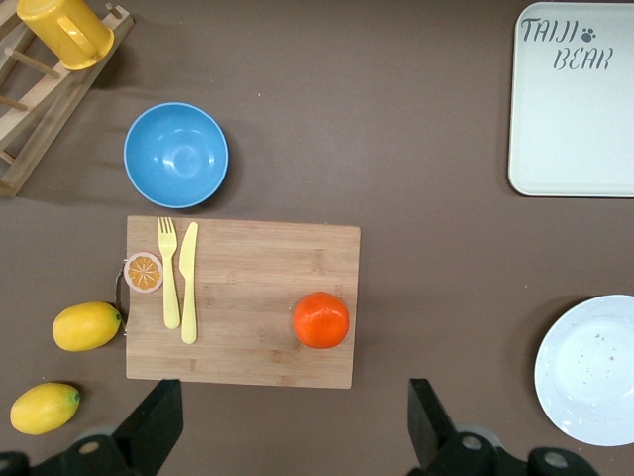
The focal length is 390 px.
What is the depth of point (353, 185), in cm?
55.2
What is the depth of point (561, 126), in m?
0.546
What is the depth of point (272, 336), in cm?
55.6
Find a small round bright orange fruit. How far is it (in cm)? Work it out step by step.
Position in the image: (322, 317)
Edge pixels: (293, 320), (349, 320)
Size in pixels = 349 - 293 = 56 px
Actual size ≈ 7.2 cm
Depth = focal length × actual size / size in pixels = 390 × 7.2 / 56 = 50.1 cm
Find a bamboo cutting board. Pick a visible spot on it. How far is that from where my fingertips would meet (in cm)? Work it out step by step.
Where the fingertips would meet: at (296, 387), depth ≈ 16.4 cm
Bamboo cutting board: at (256, 267), depth ≈ 54.8 cm
Forward = object depth - fingertip depth = 54.8 - 16.4 = 38.4 cm
Right of the fingertips ≈ -8.1 cm
Down from the fingertips ≈ -2.7 cm
Total distance = √(forward² + right² + down²) = √(38.4² + (-8.1)² + (-2.7)²) = 39.3 cm
